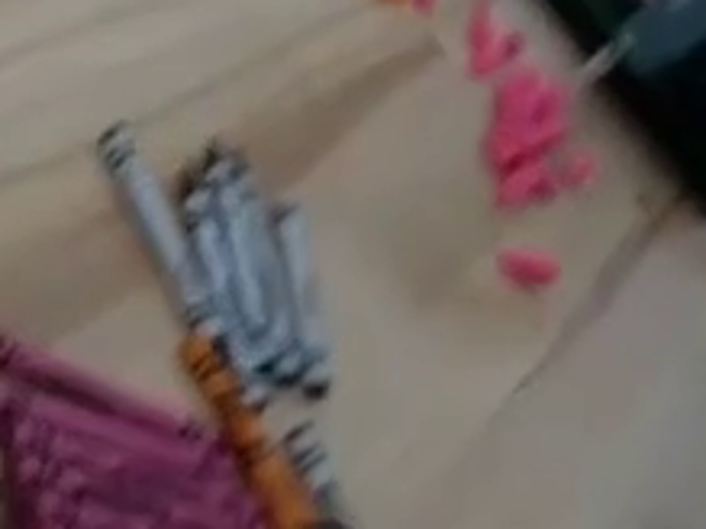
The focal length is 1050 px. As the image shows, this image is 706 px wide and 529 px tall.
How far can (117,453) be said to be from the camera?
0.915ft

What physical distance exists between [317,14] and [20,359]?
10.08 inches

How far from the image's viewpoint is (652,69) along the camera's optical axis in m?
0.62

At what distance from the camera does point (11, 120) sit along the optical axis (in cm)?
32.7

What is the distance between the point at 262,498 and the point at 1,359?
0.09m

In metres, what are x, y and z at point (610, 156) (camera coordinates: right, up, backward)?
(0.126, 0.053, -0.588)

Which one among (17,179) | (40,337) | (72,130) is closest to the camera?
(40,337)

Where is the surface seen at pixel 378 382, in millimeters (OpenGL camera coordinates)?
(8, -41, -376)

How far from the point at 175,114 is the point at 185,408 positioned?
12.1 centimetres

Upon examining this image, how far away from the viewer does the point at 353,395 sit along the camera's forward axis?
0.36 m

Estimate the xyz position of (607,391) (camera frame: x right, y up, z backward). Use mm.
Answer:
(103, -55, -468)

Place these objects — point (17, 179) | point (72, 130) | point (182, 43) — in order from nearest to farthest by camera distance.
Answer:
point (17, 179), point (72, 130), point (182, 43)

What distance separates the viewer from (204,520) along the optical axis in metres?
0.28

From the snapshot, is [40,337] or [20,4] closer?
[40,337]

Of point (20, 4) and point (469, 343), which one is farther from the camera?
point (469, 343)

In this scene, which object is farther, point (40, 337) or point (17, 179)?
point (17, 179)

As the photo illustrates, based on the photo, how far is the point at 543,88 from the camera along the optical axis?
0.57 meters

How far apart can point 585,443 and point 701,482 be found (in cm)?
7.2

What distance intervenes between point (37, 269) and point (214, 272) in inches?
2.47

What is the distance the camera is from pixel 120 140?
351 millimetres

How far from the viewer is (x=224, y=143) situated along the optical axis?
1.273 feet

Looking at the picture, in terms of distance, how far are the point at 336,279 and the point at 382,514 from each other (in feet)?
0.30

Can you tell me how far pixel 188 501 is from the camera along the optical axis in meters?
0.29
